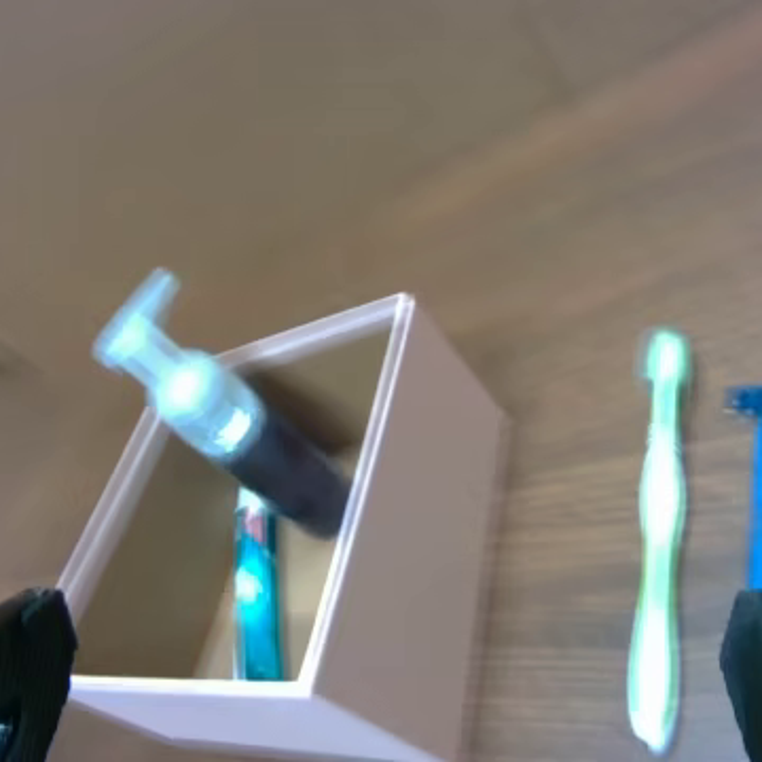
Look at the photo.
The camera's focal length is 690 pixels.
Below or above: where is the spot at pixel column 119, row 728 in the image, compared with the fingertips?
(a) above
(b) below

b

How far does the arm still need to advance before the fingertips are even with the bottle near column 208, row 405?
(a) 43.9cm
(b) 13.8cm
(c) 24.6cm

c

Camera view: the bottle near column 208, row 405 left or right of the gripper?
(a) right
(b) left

b

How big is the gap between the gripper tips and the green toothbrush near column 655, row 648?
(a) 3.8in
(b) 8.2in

b

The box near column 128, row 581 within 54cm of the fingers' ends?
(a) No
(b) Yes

b

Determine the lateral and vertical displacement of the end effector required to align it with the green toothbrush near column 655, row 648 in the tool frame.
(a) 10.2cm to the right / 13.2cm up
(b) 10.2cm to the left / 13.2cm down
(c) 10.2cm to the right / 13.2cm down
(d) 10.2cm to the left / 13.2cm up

c

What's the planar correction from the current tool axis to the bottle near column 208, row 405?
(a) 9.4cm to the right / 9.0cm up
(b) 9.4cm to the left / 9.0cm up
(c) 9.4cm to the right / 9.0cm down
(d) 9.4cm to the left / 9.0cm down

d

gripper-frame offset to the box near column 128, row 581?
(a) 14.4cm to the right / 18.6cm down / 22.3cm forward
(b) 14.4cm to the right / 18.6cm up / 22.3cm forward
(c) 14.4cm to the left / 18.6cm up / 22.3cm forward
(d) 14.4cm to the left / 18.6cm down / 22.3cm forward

d

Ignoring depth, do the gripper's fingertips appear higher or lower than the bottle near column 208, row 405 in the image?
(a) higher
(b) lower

b

